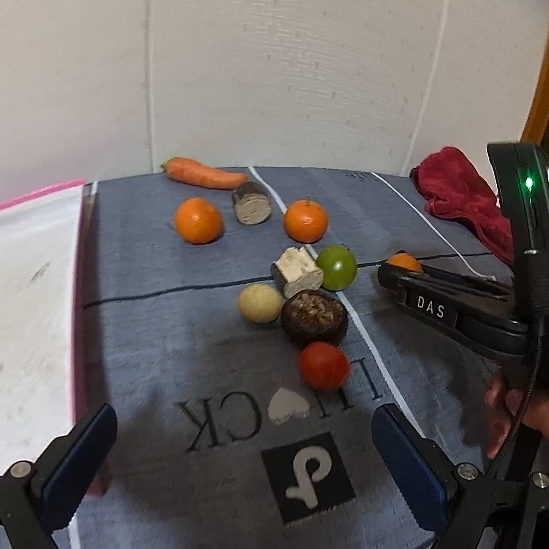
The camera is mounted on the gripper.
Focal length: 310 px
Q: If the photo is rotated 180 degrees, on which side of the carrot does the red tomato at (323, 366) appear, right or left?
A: Left.
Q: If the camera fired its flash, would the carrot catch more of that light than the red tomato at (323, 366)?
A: No.
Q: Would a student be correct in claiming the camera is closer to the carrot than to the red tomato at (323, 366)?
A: No.
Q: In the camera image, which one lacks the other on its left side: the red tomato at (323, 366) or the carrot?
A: The carrot.
